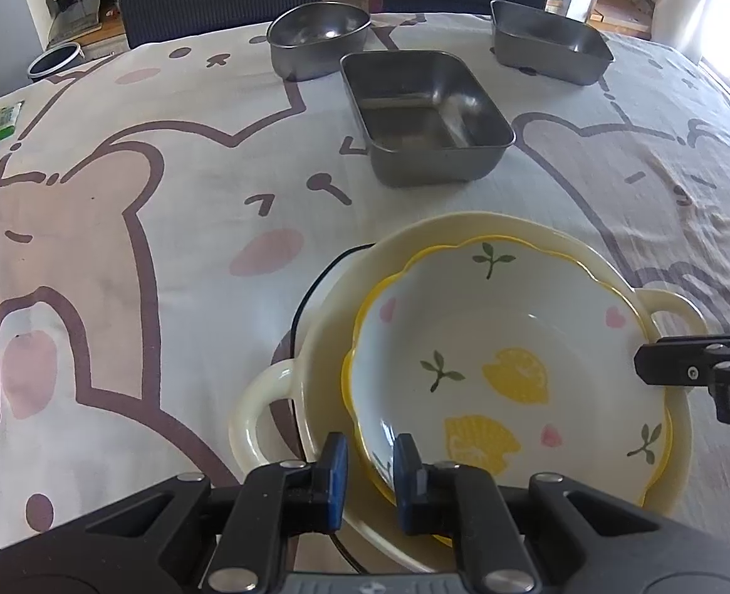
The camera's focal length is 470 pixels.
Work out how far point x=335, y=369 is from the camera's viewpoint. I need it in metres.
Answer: Somewhere near 0.188 m.
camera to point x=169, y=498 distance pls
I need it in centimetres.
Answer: Close to 8.3 cm.
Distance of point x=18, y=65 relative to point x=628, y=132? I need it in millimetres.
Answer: 2267 mm
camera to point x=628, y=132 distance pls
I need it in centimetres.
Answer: Approximately 40.9 cm.
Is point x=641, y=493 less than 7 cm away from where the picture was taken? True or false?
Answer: false
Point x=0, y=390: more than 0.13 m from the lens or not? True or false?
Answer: true
